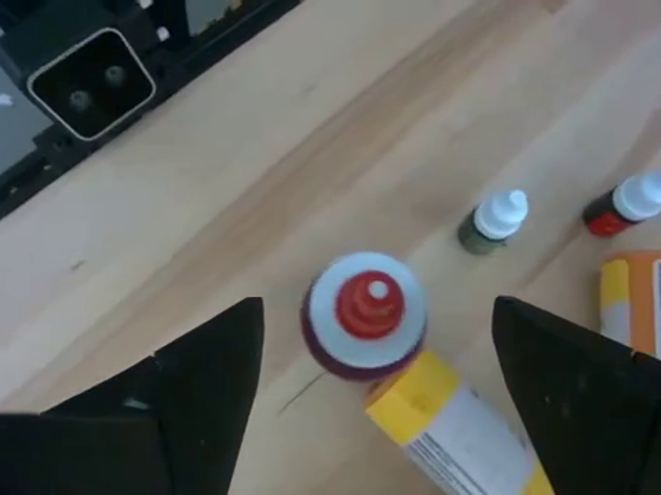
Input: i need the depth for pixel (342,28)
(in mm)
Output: Depth: 234 millimeters.
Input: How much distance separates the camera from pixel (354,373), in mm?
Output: 107 millimeters, roughly.
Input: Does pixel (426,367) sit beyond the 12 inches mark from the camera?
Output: Nope.
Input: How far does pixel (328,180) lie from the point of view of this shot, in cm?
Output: Estimated at 21.2 centimeters.
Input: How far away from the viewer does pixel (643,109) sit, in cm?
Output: Roughly 21.8 centimeters.
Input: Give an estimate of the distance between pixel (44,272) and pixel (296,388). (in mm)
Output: My estimate is 124 millimeters.
